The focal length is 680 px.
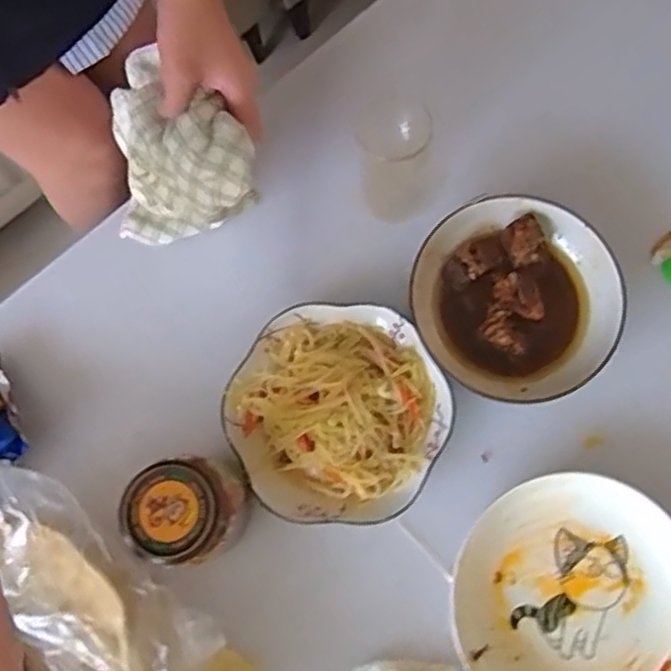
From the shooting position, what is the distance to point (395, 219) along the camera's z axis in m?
0.661

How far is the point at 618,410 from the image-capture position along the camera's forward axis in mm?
605

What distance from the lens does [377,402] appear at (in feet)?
1.955

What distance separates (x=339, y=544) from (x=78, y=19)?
481mm

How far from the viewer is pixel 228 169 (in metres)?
0.459

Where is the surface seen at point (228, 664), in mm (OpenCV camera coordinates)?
(-86, 267, 568)

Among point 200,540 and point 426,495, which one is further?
point 426,495

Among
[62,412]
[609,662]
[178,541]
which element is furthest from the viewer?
[62,412]

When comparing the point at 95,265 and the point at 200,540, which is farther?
the point at 95,265

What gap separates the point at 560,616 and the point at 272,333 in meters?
0.348

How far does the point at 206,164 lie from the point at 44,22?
0.613 feet

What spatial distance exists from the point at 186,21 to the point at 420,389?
0.346 meters

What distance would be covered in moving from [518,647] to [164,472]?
0.323 m

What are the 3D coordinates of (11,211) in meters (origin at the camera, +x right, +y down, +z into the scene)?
(-0.496, -0.191, 1.070)

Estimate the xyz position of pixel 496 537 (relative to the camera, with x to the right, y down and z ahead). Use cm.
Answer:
(13.9, 17.3, 58.0)

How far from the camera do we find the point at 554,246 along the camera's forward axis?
0.614 m

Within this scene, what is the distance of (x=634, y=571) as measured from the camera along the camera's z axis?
56.8 cm

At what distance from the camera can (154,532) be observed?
0.498 meters

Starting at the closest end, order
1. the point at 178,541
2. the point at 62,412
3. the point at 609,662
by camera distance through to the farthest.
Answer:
1. the point at 178,541
2. the point at 609,662
3. the point at 62,412

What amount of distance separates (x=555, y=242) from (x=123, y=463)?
0.453 meters

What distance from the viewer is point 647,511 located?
558mm

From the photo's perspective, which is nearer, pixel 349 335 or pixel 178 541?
pixel 178 541

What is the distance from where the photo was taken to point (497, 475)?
1.968 feet
